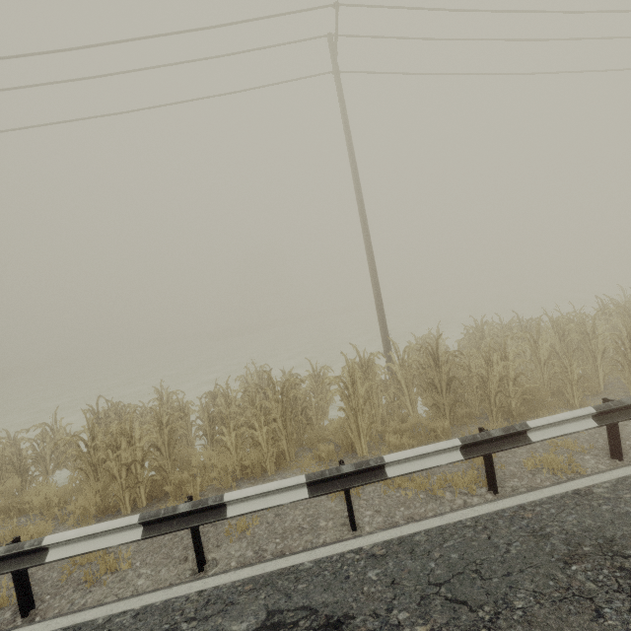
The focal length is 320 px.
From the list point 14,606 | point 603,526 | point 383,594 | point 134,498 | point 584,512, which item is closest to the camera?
point 383,594

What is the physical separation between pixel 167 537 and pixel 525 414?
6.87 metres

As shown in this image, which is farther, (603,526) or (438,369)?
(438,369)

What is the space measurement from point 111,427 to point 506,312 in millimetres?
29172

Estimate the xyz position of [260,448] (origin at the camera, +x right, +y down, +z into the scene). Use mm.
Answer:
(-1053, 2551, 6070)

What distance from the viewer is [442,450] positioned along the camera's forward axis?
13.3 feet

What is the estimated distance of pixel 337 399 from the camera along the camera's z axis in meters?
11.3

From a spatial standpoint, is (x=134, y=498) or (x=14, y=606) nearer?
(x=14, y=606)

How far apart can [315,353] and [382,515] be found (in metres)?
19.7

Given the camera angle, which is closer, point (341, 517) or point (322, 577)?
point (322, 577)

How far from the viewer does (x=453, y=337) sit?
19.0m

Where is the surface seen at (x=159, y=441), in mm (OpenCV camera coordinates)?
(-3185, 2562, 6430)

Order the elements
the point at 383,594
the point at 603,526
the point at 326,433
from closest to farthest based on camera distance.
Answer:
the point at 383,594 → the point at 603,526 → the point at 326,433

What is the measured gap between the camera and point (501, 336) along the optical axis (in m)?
9.57

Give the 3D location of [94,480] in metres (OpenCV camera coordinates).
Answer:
(-4.08, 3.04, 5.82)

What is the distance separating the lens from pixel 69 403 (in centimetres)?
2186

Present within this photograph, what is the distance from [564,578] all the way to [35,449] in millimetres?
11273

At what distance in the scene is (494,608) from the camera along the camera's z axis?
2715 mm

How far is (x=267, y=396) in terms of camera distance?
8070 millimetres

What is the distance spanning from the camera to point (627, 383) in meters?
6.48

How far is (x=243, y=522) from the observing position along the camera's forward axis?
466 cm

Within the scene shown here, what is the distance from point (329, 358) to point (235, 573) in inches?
667
